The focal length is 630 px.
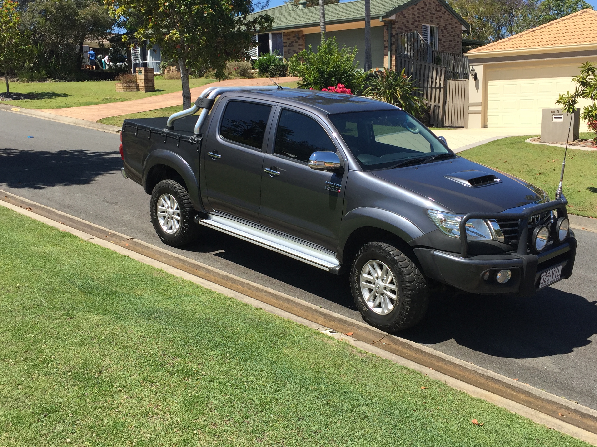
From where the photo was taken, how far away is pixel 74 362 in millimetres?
4257

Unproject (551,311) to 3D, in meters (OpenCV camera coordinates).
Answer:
(2.56, 0.90, 6.33)

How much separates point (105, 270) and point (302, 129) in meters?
2.44

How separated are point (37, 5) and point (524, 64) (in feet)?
94.3

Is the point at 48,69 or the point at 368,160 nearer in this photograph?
the point at 368,160

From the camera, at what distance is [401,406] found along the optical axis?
4.14 m

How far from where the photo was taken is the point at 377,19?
30475mm

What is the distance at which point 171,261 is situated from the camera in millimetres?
7224

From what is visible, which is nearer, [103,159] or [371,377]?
[371,377]

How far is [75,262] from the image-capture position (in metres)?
6.50

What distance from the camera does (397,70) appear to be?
20990 millimetres

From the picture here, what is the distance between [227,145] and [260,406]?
364cm

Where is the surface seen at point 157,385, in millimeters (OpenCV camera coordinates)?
(-903, 1041, 4074)

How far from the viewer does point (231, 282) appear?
6.64 m

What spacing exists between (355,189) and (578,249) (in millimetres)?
4332

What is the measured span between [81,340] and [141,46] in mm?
38967

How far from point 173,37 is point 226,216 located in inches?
504

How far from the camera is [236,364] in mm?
4467

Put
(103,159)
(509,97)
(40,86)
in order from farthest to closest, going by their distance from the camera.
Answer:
1. (40,86)
2. (509,97)
3. (103,159)

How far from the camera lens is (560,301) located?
6.60m

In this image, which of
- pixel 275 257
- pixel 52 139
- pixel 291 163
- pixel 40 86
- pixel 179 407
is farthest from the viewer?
pixel 40 86

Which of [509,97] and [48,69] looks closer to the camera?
[509,97]

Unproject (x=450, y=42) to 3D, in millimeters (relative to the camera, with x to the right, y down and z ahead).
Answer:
(8837, -10528, 36244)
